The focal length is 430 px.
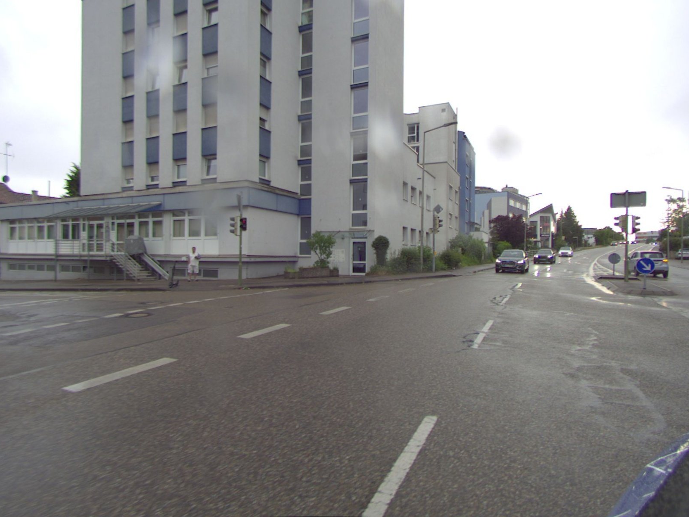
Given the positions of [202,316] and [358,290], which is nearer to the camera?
[202,316]

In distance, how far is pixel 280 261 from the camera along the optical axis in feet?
84.2

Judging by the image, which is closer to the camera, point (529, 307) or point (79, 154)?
point (529, 307)

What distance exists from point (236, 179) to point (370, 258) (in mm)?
8754

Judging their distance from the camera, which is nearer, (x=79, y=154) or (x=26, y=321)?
(x=26, y=321)

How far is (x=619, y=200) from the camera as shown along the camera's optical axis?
69.5ft

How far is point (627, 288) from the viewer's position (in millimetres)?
17052

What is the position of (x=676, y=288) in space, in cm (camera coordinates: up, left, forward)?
(-114, -1305, 1776)

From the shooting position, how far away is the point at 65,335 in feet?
23.7

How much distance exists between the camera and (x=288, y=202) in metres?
25.9

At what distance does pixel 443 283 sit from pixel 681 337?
10.6 m

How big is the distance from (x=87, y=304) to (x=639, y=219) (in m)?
23.0

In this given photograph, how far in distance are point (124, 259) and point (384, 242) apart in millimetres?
14699

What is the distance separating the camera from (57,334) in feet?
23.7

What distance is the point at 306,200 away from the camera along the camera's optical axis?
1057 inches

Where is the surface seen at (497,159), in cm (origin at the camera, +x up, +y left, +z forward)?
(1203, -1908, 5494)

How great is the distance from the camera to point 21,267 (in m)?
31.4

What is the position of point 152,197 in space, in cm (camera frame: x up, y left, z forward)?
(351, 1156, 2499)

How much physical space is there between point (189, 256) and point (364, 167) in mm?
13215

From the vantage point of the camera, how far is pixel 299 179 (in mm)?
27215

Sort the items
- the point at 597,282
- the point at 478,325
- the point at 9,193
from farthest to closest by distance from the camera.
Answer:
the point at 9,193 > the point at 597,282 > the point at 478,325

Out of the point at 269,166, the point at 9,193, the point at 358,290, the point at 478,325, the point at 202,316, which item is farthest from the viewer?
the point at 9,193

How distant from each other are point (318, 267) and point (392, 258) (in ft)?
15.2
